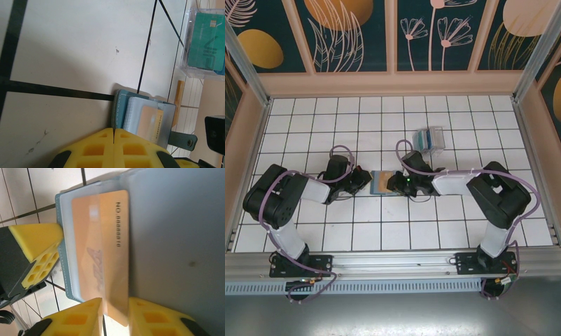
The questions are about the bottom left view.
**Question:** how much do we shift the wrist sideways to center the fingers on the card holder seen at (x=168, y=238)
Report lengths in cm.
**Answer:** Close to 2.7 cm to the right.

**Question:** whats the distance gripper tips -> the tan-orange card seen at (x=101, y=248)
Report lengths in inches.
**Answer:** 1.5 in from the fingertips.

